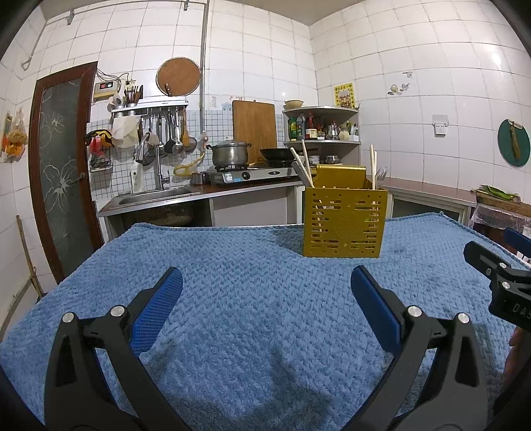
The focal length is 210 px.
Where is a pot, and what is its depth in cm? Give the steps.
Position in the image: (227, 153)
Edge pixels: (228, 140), (229, 165)
Size in the image = √((229 - 228)² + (165 - 140)²) = 25 px
Physical size ≈ 16.2 cm
Depth = focal length × physical size / size in the image = 210 × 16.2 / 25 = 136.1 cm
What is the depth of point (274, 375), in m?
0.14
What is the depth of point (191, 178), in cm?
149.8
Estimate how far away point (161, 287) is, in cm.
8.5
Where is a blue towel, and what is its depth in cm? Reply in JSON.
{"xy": [266, 340], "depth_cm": 18.7}
